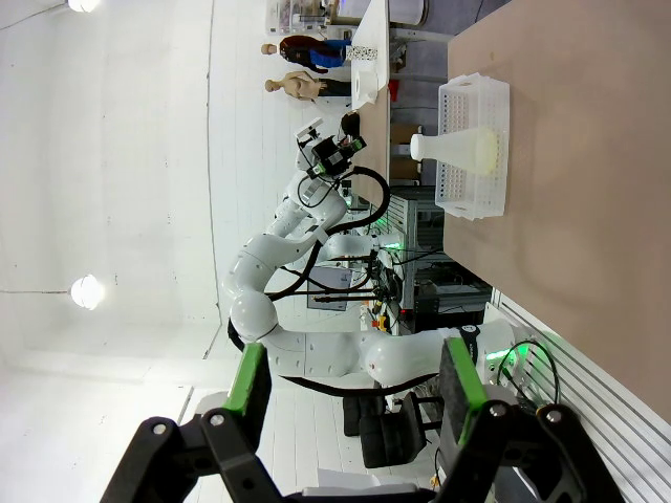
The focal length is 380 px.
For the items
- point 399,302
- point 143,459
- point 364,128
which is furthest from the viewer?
point 364,128

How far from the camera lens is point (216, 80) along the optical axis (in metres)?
3.890

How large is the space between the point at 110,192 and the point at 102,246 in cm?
70.5

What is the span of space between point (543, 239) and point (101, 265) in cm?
495.8

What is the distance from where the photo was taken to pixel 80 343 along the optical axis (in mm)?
3879

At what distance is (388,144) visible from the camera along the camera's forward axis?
1690 millimetres

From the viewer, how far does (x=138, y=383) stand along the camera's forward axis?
3.401 metres

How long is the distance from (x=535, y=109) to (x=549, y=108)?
0.145 ft

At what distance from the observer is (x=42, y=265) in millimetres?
3945

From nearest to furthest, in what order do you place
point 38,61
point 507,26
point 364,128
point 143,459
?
point 143,459 → point 507,26 → point 364,128 → point 38,61

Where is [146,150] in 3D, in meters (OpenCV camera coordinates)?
(-2.261, -1.266, 3.952)

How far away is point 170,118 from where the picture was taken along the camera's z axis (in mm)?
3911

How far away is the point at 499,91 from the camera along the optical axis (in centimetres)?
62.8

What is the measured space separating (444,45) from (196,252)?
3.543 m

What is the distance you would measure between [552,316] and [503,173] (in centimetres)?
29.4

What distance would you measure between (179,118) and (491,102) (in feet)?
13.587

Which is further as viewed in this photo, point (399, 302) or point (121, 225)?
point (121, 225)

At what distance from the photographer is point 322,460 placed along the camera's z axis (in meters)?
2.620

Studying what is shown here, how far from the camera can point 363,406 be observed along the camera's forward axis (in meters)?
2.964

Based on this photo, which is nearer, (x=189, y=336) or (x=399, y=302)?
(x=399, y=302)

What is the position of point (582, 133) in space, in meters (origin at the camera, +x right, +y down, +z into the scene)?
(0.359, -0.184, 0.459)

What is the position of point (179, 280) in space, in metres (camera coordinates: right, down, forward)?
(-1.994, 0.279, 4.485)

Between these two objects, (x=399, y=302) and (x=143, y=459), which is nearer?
(x=143, y=459)
